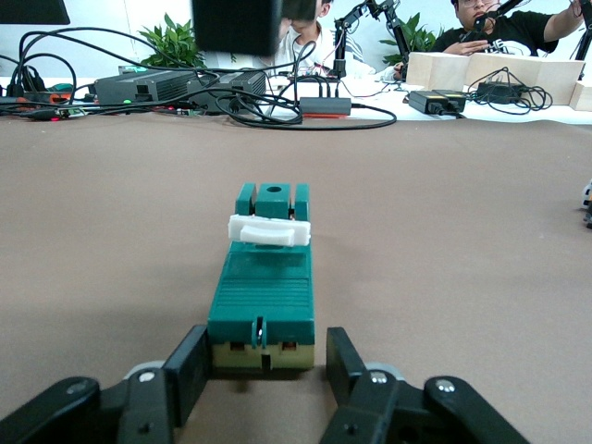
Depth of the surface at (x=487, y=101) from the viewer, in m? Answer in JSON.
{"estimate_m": 0.805}
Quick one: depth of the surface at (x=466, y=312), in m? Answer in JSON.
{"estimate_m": 0.185}
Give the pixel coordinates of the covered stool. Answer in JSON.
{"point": null}
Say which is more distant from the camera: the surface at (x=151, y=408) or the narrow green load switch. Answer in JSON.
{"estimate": "narrow green load switch"}
